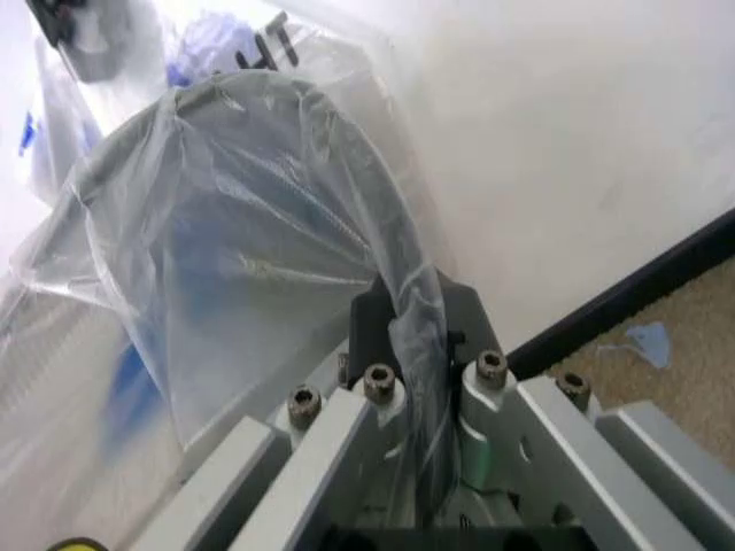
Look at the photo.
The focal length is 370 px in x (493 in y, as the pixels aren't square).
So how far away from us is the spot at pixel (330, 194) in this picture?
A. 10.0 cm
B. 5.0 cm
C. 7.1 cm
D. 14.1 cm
D
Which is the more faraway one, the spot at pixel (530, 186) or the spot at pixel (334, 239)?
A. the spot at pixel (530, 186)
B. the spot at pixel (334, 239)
A
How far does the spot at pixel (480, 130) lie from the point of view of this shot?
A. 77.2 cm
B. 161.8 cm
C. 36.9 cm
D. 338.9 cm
C
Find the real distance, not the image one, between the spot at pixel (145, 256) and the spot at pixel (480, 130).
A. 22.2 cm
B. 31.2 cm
B
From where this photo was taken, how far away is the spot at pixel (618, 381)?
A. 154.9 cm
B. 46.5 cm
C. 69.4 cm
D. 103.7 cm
B
